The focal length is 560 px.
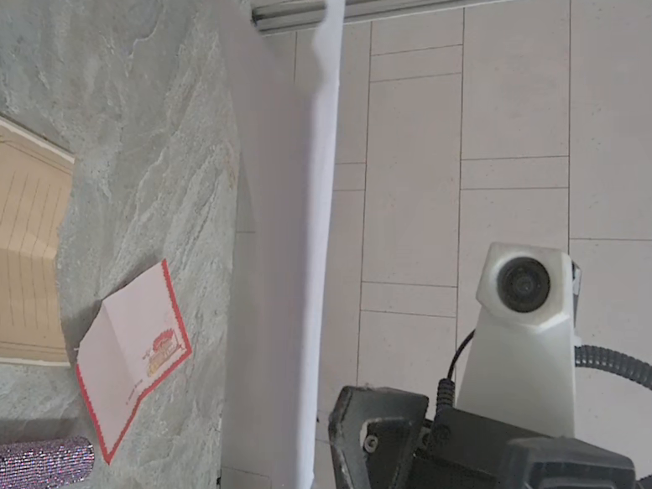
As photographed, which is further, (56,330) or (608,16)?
(608,16)

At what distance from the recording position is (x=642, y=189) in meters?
0.662

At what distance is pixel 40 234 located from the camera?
477mm

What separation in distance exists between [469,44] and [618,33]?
0.558ft

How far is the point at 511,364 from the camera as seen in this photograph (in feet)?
0.869

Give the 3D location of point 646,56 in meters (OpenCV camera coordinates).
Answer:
(0.368, -0.206, 0.664)

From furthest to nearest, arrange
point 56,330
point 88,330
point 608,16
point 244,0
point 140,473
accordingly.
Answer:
point 244,0 > point 608,16 > point 140,473 > point 88,330 > point 56,330

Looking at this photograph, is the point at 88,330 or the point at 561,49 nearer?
the point at 88,330

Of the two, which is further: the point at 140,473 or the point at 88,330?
the point at 140,473

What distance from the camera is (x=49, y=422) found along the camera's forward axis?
0.497 meters

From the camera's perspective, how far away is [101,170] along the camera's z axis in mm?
538

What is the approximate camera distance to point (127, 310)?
0.577 m

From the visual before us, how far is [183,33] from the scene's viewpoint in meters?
0.646

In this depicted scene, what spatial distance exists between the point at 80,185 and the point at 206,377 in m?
0.307

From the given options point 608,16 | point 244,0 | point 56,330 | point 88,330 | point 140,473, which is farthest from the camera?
point 244,0

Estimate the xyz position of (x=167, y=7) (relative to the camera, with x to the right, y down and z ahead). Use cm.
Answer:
(-18.3, -25.3, 61.6)

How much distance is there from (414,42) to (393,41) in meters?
0.031

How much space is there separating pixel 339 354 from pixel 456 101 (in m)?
0.355

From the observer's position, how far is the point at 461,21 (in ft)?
2.436

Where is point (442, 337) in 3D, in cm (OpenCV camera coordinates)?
(14.5, 11.0, 73.7)

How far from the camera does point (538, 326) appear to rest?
263 millimetres

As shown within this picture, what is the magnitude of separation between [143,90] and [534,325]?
0.475 m

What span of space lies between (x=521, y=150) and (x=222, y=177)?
0.382 metres
